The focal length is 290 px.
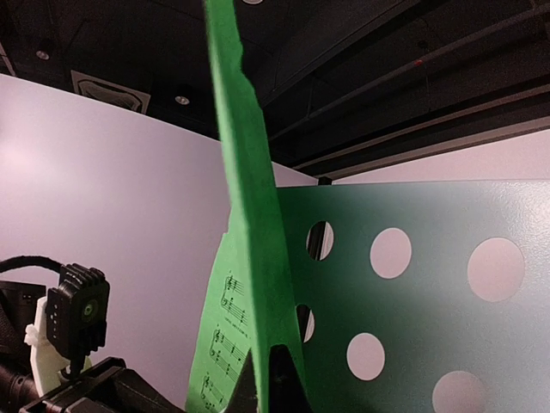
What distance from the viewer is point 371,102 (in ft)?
9.07

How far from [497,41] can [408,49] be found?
0.86 m

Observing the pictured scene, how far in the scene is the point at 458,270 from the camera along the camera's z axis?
76 millimetres

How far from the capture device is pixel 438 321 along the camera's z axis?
74 millimetres

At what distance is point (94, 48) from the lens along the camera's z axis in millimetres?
2497

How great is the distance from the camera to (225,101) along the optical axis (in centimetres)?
8.5

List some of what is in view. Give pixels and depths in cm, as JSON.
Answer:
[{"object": "desk", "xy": [430, 301], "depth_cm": 7.9}]

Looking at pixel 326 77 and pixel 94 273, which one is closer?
pixel 94 273

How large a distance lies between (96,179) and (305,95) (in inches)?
112.49

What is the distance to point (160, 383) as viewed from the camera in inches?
23.13

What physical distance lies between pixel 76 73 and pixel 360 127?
3093mm

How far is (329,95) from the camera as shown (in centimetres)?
305.9

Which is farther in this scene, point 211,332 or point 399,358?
point 211,332

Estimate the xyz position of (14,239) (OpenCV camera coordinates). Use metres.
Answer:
(-0.542, 0.069, 0.466)

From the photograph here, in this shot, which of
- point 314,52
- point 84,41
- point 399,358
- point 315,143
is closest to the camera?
point 399,358

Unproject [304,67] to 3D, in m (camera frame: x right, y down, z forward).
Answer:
(0.318, -1.182, 2.296)

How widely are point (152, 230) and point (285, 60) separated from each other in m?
2.40

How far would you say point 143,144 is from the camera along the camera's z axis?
62.3 centimetres
